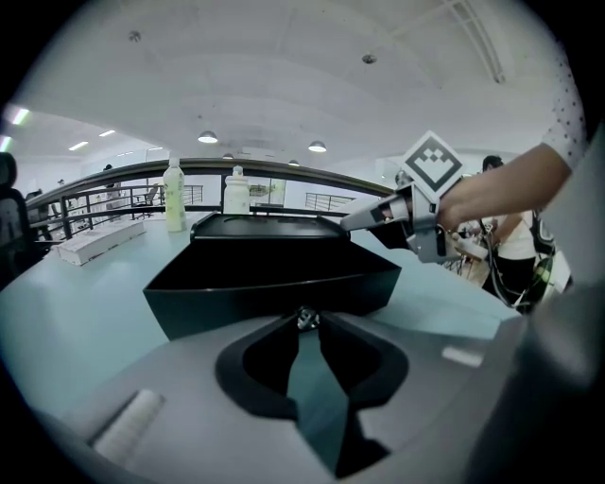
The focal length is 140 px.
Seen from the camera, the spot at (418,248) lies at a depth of 17 centimetres.
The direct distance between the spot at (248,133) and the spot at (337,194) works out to 435 centimetres.
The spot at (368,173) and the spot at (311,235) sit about 484 centimetres from each other.
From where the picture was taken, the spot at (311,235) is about 22 centimetres away.
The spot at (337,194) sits 566 centimetres from the camera.
